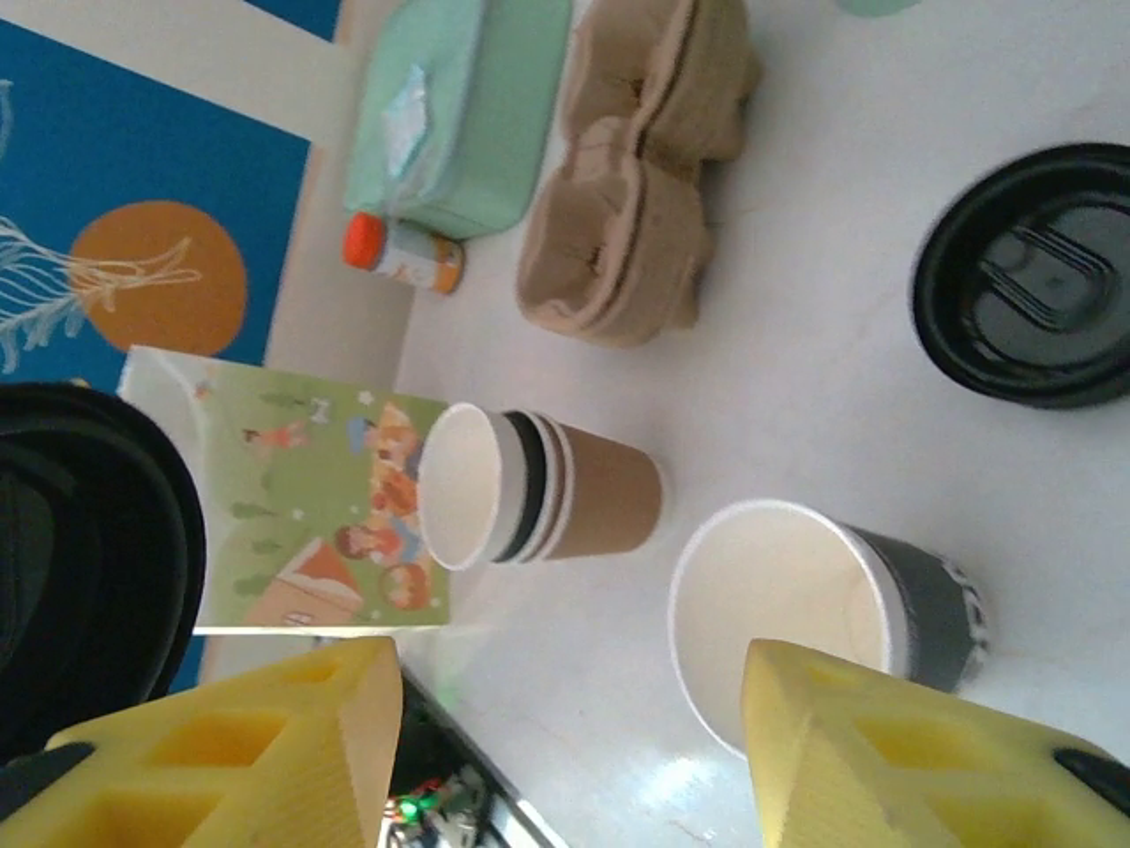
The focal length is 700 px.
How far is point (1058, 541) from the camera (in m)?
0.262
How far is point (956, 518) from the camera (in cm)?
29.3
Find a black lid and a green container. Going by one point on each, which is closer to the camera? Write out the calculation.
Black lid: at (1021, 278), depth ≈ 25.7 cm
Green container: at (488, 57), depth ≈ 56.5 cm
Compare the depths: 25.7 < 56.5
Answer: black lid
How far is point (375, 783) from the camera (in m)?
0.085
